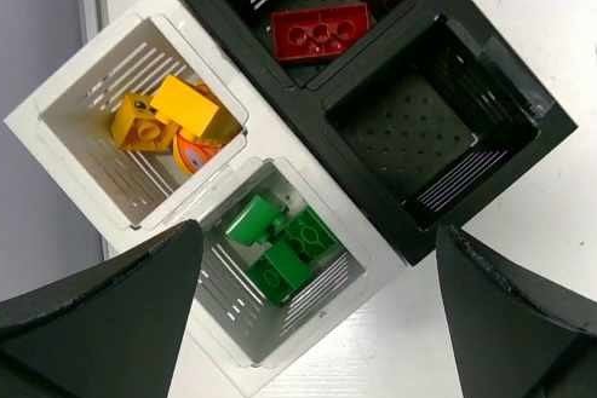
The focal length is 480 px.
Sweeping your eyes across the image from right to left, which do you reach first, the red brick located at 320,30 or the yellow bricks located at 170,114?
the red brick
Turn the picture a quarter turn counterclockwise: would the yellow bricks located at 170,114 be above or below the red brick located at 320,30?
below
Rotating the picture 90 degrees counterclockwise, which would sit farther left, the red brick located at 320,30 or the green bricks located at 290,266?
the red brick
